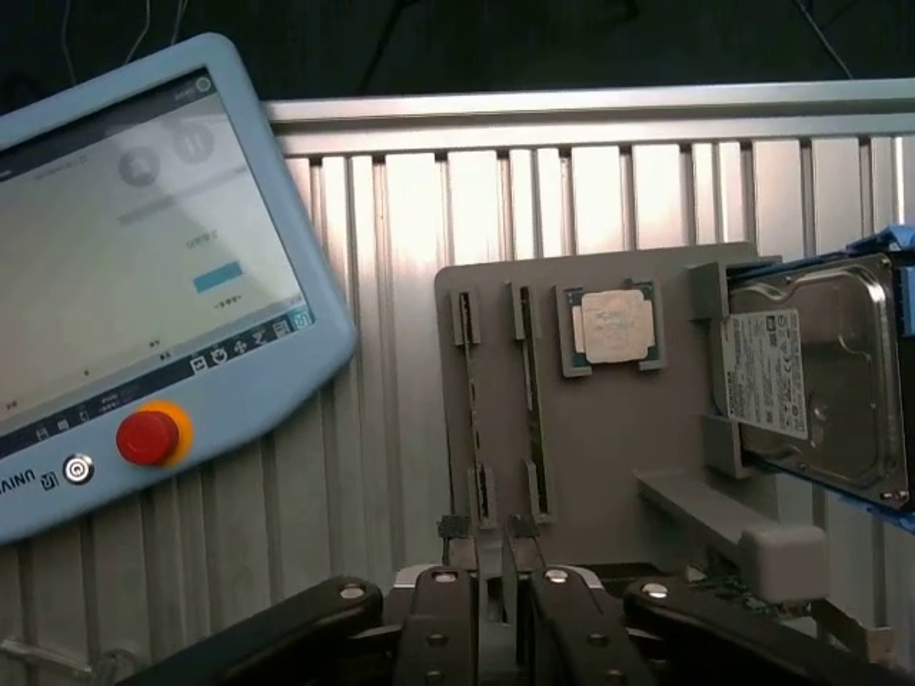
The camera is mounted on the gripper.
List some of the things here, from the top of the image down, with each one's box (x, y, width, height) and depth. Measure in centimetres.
blue tablet controller: [0, 34, 356, 509]; 32.4 cm
silver hard drive: [722, 254, 187, 255]; 25.4 cm
computer processor chip: [565, 282, 97, 87]; 34.2 cm

